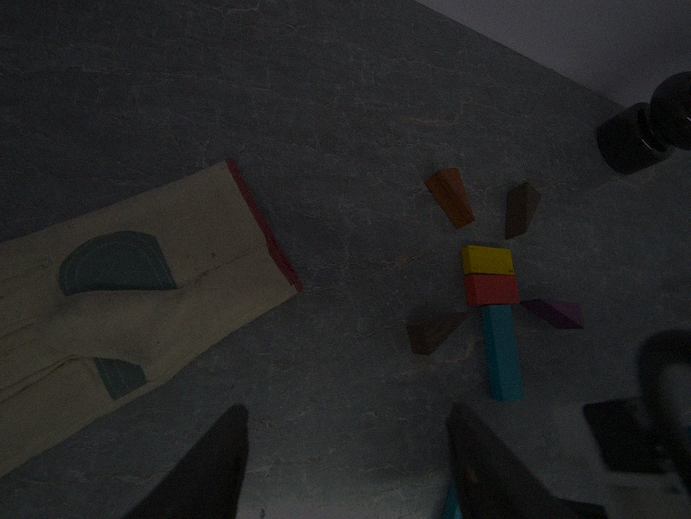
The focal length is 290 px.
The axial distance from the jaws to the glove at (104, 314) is 10.0 centimetres.
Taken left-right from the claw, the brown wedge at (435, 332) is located 8.5 centimetres to the right.
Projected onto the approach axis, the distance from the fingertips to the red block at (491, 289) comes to 20.6 centimetres.
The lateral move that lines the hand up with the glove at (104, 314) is 16.5 centimetres to the left.
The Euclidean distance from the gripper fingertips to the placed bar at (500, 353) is 26.7 centimetres.
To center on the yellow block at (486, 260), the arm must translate right.
